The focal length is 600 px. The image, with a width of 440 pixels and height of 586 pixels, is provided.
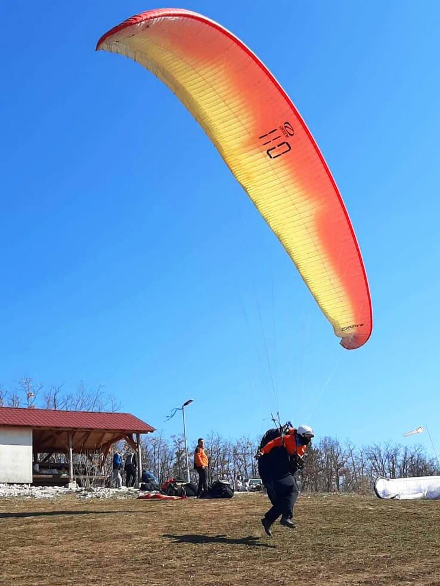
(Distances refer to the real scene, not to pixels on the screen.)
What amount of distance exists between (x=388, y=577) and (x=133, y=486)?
1723 centimetres

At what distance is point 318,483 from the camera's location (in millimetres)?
57344

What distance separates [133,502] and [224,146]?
24.2 ft

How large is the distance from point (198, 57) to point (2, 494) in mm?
12183

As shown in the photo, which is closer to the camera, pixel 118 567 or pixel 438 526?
pixel 118 567

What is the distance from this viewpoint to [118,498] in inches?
554

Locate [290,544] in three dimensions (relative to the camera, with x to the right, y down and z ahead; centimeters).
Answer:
(84, 298, 709)

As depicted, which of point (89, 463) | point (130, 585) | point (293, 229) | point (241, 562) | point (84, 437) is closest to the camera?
point (130, 585)

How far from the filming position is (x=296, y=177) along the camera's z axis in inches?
384

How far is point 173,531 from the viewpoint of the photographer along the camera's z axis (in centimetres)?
786

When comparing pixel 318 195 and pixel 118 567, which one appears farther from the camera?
pixel 318 195

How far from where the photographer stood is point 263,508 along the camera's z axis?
33.6 ft

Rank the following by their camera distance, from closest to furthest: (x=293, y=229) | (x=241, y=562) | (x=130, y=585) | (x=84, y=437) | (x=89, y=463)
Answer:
(x=130, y=585)
(x=241, y=562)
(x=293, y=229)
(x=89, y=463)
(x=84, y=437)

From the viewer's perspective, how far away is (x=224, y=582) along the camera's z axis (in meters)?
5.20

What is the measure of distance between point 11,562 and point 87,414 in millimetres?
20110

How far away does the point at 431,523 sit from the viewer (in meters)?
8.87

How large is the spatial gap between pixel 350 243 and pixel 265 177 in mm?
1794

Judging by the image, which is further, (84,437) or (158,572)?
(84,437)

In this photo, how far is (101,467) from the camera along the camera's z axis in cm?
2369

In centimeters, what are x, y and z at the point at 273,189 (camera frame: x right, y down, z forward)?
(90, -173, 998)

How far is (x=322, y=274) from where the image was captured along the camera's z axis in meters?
10.4

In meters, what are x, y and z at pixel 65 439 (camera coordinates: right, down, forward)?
(-6.60, 6.24, 25.56)

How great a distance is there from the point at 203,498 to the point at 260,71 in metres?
8.72
